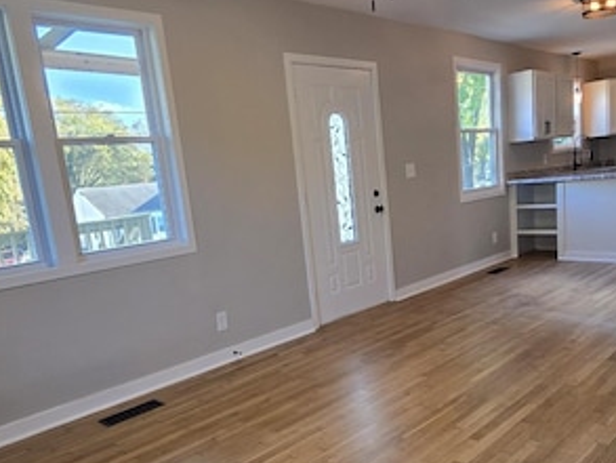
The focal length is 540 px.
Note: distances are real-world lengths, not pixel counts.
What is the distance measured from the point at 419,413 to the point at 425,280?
9.38 ft

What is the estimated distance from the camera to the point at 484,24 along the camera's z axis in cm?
565

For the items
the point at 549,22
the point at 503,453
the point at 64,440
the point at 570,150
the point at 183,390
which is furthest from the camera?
the point at 570,150

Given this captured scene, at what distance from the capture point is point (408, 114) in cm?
537

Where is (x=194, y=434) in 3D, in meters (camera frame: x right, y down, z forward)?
(-0.60, 1.09, 2.81)

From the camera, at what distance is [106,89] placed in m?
3.49

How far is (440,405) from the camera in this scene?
2799 mm

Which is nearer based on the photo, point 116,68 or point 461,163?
point 116,68

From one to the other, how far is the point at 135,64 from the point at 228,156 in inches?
31.8

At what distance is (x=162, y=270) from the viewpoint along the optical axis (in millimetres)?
3594

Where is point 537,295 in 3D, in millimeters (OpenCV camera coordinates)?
(2115, 608, 4775)

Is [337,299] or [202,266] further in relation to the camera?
[337,299]

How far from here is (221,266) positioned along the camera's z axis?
389cm

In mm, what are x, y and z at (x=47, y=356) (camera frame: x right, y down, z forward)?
(-1476, 735, 3121)

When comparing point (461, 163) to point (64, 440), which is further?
point (461, 163)

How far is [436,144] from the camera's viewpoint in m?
5.67

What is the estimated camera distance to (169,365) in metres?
3.60

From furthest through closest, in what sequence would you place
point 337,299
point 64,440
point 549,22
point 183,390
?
point 549,22
point 337,299
point 183,390
point 64,440

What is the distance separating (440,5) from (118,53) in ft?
9.11

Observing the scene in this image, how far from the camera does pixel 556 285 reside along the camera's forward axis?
16.6 feet

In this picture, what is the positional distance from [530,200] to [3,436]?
608cm

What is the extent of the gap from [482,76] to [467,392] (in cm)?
465

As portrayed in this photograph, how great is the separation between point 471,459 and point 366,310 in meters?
2.69
